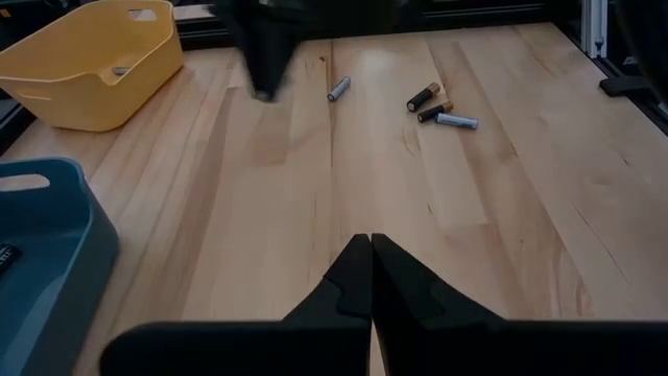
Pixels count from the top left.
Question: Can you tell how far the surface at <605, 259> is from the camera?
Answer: 0.253 metres

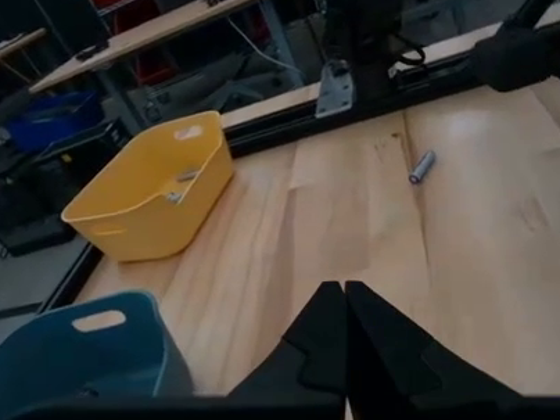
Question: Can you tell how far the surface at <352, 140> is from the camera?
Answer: 0.542 metres

